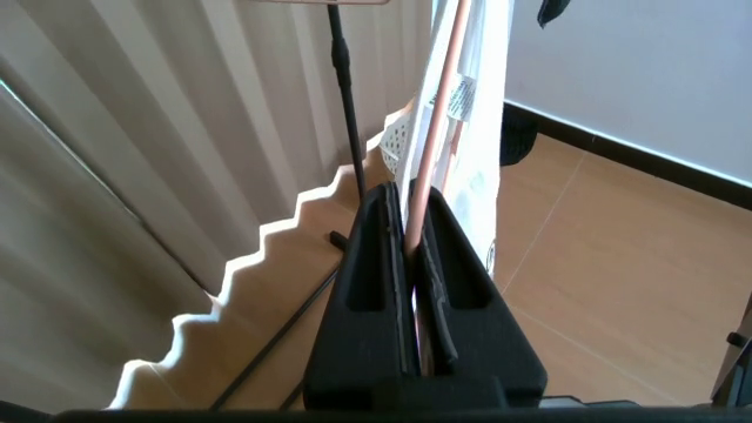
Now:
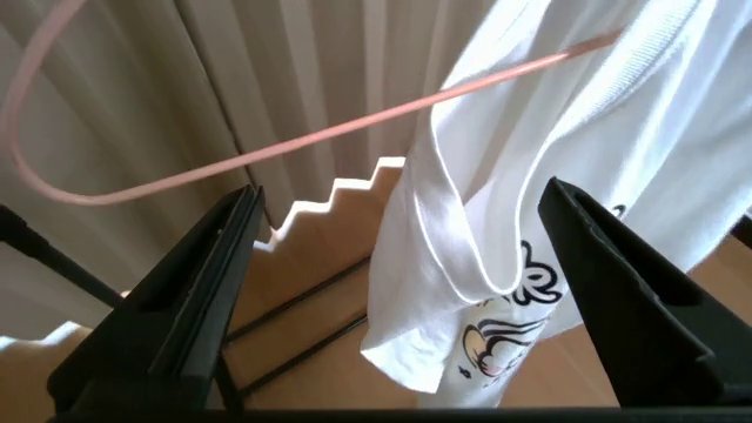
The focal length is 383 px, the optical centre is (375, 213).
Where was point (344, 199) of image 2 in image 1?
[275, 242]
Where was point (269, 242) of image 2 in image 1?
[212, 311]
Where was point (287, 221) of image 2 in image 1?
[225, 284]
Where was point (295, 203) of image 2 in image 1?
[228, 264]
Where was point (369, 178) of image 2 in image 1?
[292, 215]
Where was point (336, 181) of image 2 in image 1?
[261, 228]
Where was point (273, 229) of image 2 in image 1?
[213, 297]
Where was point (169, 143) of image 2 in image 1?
[69, 246]
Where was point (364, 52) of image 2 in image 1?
[242, 100]
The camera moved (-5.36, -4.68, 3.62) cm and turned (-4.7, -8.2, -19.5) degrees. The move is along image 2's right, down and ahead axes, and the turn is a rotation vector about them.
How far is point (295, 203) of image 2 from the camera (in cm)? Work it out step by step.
Same point in image 1: (228, 264)
Lens distortion: small
With the camera's turn undone = (228, 264) rotated by (4.7, 8.2, 19.5) degrees = (284, 191)
Parallax in y = 191 - 203 = -12 px
Pixels from centre = 191 - 213 = -22 px
Depth = (focal length * move down - pixels from centre * move ahead) / parallax = (383 * (-4.68) - (-22) * 3.62) / (-12) = (-1792.44 - (-79.64)) / (-12) = -1712.8 / (-12) = 142.7 cm
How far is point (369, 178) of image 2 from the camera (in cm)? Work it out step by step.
Same point in image 1: (292, 215)
Lens distortion: small
With the camera's turn undone = (292, 215) rotated by (4.7, 8.2, 19.5) degrees = (356, 166)
Parallax in x = 356 - 369 = -13 px
Pixels from centre = 356 - 375 = -19 px
Depth = (focal length * move right - pixels from centre * move ahead) / parallax = (383 * (-5.36) - (-19) * 3.62) / (-13) = (-2052.88 - (-68.78)) / (-13) = -1984.1 / (-13) = 152.6 cm
